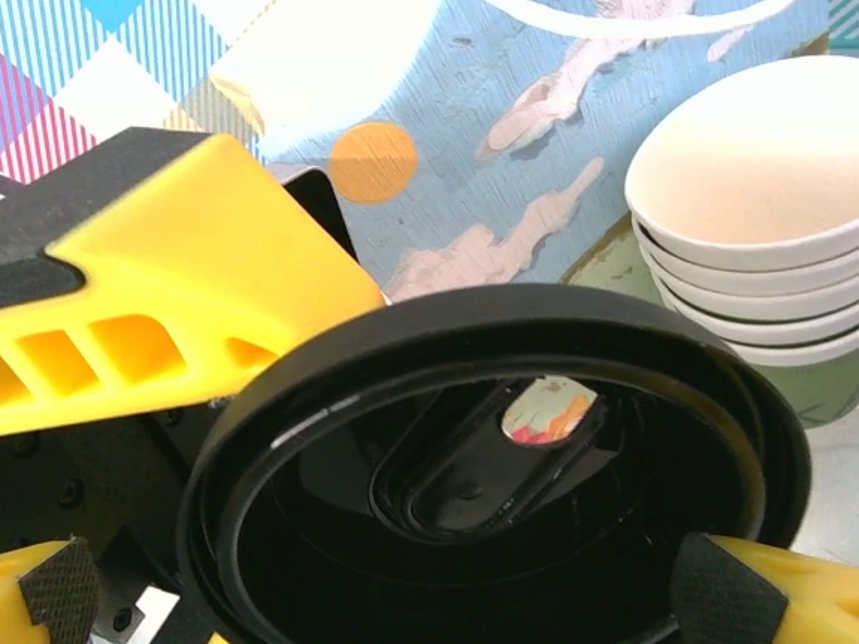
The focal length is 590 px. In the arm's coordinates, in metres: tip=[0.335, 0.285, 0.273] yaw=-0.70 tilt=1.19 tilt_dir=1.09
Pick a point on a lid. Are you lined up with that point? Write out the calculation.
Lid: pixel (396, 547)
Where the gripper would land if lowered vertically: (464, 616)
Gap right in the picture ≈ -0.008 m
Gap up in the picture ≈ 0.011 m
Picture right, in the arm's axes = (cos(yaw), sin(yaw)) = (cos(-0.70), sin(-0.70)) = (0.765, -0.644)
Picture up, in the arm's axes = (-sin(yaw), cos(yaw)) = (0.644, 0.765)
Move = gap right × picture right + gap up × picture up = -0.008 × (0.765, -0.644) + 0.011 × (0.644, 0.765) = (0.001, 0.014) m
Goal = tip + move = (0.335, 0.285) + (0.001, 0.014) = (0.336, 0.299) m
Length of the move = √(0.001² + 0.014²) = 0.014 m
Lined up (within 0.02 m)? 0.014 < 0.02, so yes
